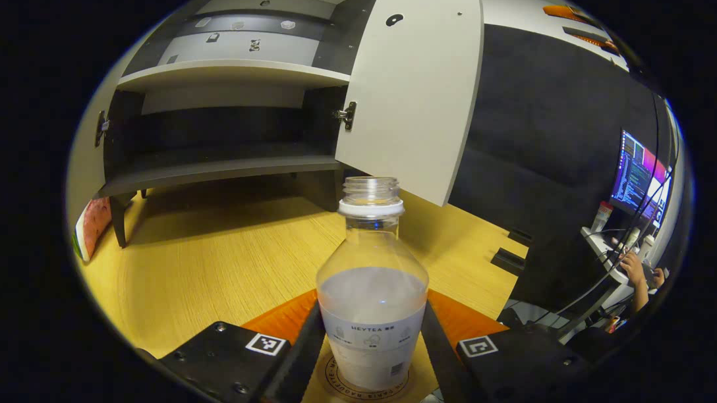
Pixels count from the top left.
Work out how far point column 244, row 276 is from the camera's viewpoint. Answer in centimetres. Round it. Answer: 25
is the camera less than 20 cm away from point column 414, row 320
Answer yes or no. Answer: Yes.
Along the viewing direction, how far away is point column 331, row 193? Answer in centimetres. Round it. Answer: 45
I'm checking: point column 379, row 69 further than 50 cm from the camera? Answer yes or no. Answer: No.
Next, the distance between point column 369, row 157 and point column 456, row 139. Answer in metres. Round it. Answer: 0.14
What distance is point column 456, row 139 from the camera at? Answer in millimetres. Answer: 213
